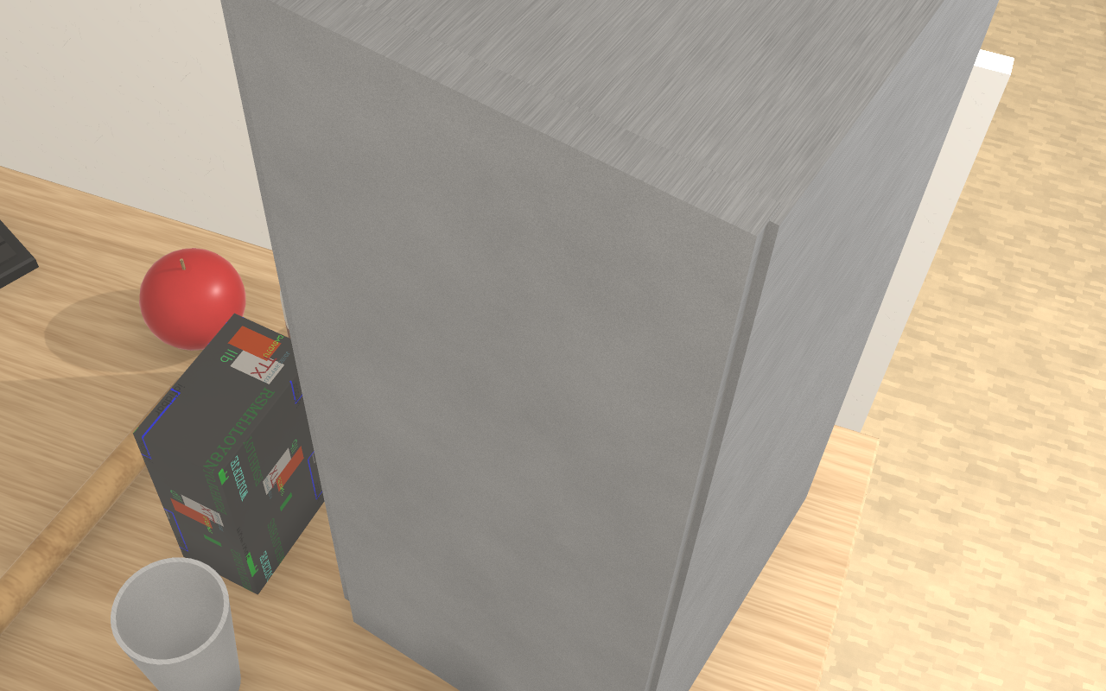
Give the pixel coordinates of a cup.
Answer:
(177, 625)

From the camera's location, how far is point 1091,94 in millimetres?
2474

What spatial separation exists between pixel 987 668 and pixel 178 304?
128.5 centimetres

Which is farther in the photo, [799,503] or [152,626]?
[799,503]

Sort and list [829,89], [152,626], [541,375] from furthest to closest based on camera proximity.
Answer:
1. [152,626]
2. [541,375]
3. [829,89]

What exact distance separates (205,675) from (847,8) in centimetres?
54.4

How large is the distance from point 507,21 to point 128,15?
916 millimetres

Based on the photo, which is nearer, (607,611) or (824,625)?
(607,611)

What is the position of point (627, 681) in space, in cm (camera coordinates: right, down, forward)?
(3.9, 17.6, 68.1)

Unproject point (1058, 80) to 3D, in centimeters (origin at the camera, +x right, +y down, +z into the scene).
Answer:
(96.7, -50.7, 249.3)

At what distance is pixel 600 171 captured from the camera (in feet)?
1.346

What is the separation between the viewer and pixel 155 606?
31.44 inches

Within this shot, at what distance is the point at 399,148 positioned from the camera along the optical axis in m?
0.464

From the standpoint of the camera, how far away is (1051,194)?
7.588ft

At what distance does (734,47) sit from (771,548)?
52.0cm

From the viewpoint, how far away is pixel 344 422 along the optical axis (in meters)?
0.657

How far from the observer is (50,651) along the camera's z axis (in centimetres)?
85.5

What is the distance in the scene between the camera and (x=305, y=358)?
630 mm
